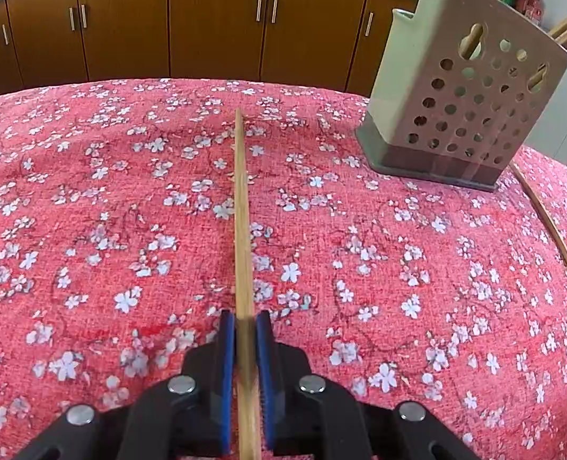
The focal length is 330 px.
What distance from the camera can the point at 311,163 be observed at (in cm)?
21.1

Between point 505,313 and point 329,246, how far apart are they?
4.64 inches

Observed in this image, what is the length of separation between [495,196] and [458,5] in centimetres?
17.1

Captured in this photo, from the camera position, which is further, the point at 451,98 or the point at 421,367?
the point at 451,98

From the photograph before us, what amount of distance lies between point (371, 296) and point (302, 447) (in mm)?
96

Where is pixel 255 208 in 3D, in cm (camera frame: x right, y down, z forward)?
(-1.5, -1.1, 17.5)

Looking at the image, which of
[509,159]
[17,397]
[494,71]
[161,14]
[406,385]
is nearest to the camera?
[17,397]

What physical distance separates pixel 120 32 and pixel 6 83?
695 millimetres

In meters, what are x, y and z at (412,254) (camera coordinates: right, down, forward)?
(0.073, 0.013, 0.173)

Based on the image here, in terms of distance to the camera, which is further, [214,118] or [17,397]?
[214,118]

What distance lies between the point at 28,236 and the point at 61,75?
58.48 inches

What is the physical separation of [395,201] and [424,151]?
0.161 ft

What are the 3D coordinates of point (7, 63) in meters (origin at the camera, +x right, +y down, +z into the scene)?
(-1.264, -0.829, 0.970)

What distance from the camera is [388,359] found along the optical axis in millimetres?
129

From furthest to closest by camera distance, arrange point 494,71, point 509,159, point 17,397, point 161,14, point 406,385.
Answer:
point 161,14 → point 509,159 → point 494,71 → point 406,385 → point 17,397

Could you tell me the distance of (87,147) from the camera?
0.186 m

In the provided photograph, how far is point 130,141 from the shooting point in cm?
19.6

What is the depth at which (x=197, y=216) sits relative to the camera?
0.536ft

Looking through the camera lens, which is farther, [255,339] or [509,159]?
[509,159]

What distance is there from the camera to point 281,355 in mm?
90

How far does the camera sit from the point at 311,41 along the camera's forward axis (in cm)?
118.3

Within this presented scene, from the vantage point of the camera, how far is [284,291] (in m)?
0.143

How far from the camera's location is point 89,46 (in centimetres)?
104.7
